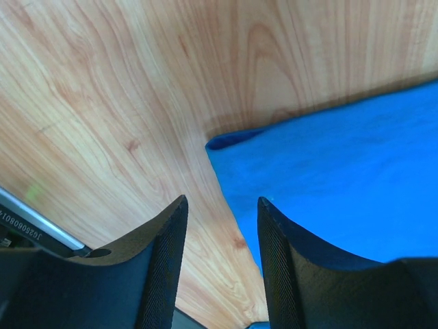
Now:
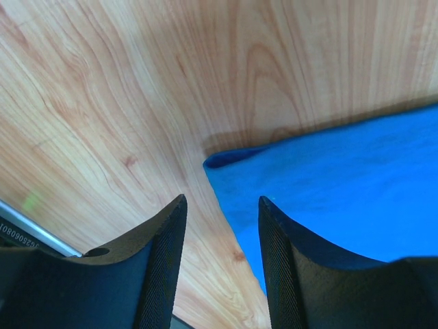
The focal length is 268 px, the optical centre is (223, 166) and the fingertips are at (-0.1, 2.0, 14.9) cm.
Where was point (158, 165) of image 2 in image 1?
[160, 149]
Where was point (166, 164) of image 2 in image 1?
[169, 148]
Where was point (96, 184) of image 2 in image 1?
[98, 170]
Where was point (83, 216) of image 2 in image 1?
[86, 204]
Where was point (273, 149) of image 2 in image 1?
[273, 130]
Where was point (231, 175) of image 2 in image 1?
[233, 157]
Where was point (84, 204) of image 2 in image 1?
[87, 192]
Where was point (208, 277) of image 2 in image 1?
[209, 266]
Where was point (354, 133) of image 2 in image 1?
[351, 113]
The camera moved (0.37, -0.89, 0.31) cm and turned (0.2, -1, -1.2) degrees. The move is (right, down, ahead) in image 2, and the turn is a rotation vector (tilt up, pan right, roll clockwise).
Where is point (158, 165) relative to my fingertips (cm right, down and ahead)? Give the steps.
Match in image 1: (160, 149)
Lens distortion: small
With the camera's turn undone = (160, 149) rotated by (-0.2, 1, 1.2) degrees = (165, 149)
Disparity in y = 149 - 165 = -16 px
Pixels from centre = 149 - 166 = -17 px
Depth = (focal length × move down - pixels from centre × move ahead) / disparity = (268 × (-0.89) - (-17) × 0.31) / (-16) = (-238.52 - (-5.27)) / (-16) = -233.25 / (-16) = 14.6 cm
Right of the camera = (x - centre x) × depth / focal length = (158 - 223) × 14.6 / 268 = -3.5 cm
Down from the camera = (y - centre y) × depth / focal length = (165 - 166) × 14.6 / 268 = -0.1 cm
Offset = (right, down, depth) - fingertips = (-3.5, -0.1, 14.6) - (-0.1, 2.0, 14.9) = (-3.4, -2.1, -0.3) cm
Would closing now pinch that exact spot? maybe
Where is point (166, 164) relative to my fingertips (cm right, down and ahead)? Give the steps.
Match in image 1: (169, 148)
Lens distortion: small
With the camera's turn undone = (169, 148) rotated by (-0.2, 1, 1.2) degrees = (174, 148)
Disparity in y = 148 - 164 = -16 px
Pixels from centre = 148 - 166 = -18 px
Depth = (focal length × move down - pixels from centre × move ahead) / disparity = (268 × (-0.89) - (-18) × 0.31) / (-16) = (-238.52 - (-5.58)) / (-16) = -232.94 / (-16) = 14.6 cm
Right of the camera = (x - centre x) × depth / focal length = (166 - 223) × 14.6 / 268 = -3.1 cm
Down from the camera = (y - centre y) × depth / focal length = (164 - 166) × 14.6 / 268 = -0.1 cm
Offset = (right, down, depth) - fingertips = (-3.1, -0.1, 14.6) - (-0.1, 2.0, 14.9) = (-3.0, -2.1, -0.3) cm
Would closing now pinch that exact spot? maybe
